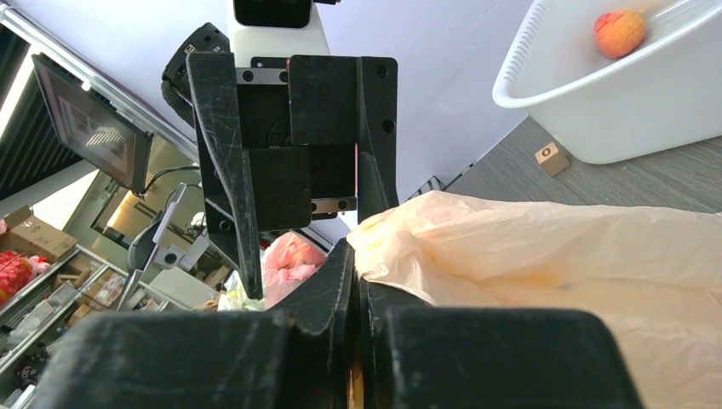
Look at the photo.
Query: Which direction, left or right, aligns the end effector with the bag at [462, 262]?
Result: Right
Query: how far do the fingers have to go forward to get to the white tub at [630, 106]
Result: 21.9 centimeters
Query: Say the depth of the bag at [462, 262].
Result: 11.6 centimeters
